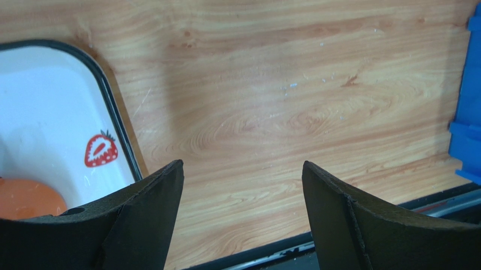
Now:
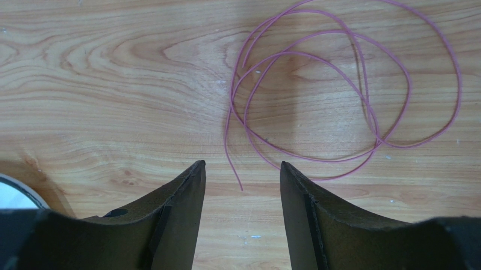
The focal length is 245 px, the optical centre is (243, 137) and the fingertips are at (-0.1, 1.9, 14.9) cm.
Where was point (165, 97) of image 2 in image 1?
out of view
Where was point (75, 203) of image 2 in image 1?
[125, 83]
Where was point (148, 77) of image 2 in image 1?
out of view
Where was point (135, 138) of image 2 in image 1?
out of view
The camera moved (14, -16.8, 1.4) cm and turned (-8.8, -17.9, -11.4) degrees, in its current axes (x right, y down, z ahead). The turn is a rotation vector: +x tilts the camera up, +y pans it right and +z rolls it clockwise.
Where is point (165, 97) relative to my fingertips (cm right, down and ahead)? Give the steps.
Match in image 1: out of view, so can't triangulate
Estimated depth ≈ 17.0 cm
Right of the camera = (x − centre x) × depth / focal length = (165 − 243) × 17.0 / 245 = -5.4 cm
Down from the camera = (y − centre y) × depth / focal length = (97 − 137) × 17.0 / 245 = -2.8 cm
From the fingertips = (right, down, depth) − fingertips = (-5.4, -2.8, 17.0) − (-0.1, 1.9, 14.9) = (-5.3, -4.7, 2.1) cm
Is that point where the fingertips would close? no
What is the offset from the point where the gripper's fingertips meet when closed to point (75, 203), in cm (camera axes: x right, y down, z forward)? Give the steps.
Match in image 1: (125, 83)
Lens distortion: small
Corrected for the turn = (125, 83) rotated by (8.8, 17.9, 11.4) degrees = (221, 34)
Disparity in y = 34 − 203 = -169 px
Pixels from centre = 34 − 137 = -103 px
Depth = (focal length × move down − pixels from centre × move ahead) / disparity = (245 × (-16.8) − (-103) × 1.4) / (-169) = (-4116 − (-144.2)) / (-169) = -3971.8 / (-169) = 23.5 cm
Right of the camera ≈ -16.4 cm
Down from the camera ≈ 6.4 cm
From the fingertips = (right, down, depth) − fingertips = (-16.4, 6.4, 23.5) − (-0.1, 1.9, 14.9) = (-16.3, 4.5, 8.6) cm
Is that point where the fingertips would close? no
